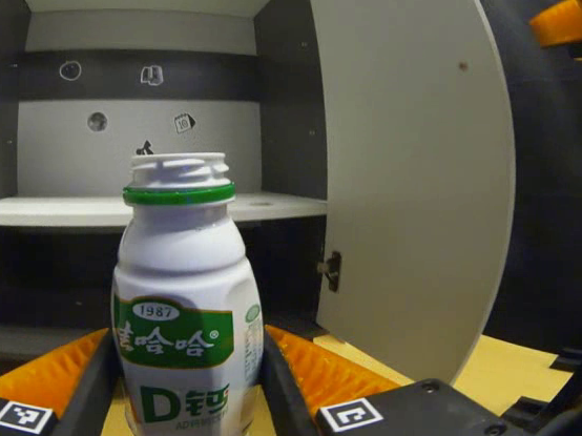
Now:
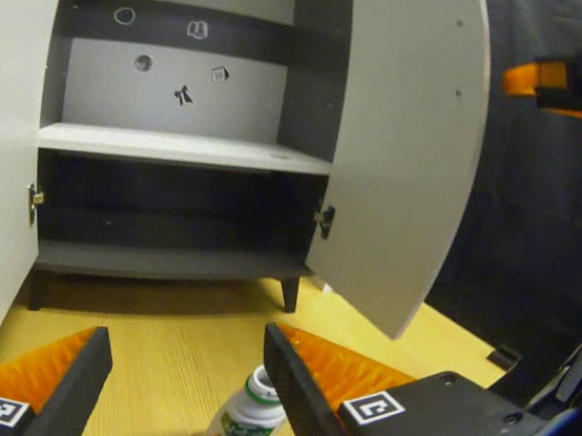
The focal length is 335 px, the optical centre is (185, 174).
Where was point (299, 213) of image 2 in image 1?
[298, 269]
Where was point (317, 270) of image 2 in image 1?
[332, 327]
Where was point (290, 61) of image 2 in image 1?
[261, 96]
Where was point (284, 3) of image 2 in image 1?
[243, 32]
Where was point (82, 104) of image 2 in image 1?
[37, 175]
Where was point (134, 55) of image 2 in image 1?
[87, 113]
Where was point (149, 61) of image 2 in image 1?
[103, 118]
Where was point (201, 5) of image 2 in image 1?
[152, 48]
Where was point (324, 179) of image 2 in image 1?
[321, 220]
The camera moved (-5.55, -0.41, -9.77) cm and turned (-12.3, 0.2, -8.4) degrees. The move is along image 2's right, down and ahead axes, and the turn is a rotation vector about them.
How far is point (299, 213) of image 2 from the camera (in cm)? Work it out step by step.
In image 1: (298, 269)
Lens distortion: too large to triangulate
Estimated depth ≈ 60.1 cm
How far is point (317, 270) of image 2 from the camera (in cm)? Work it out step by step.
In image 1: (332, 327)
Lens distortion: too large to triangulate
Estimated depth ≈ 51.6 cm
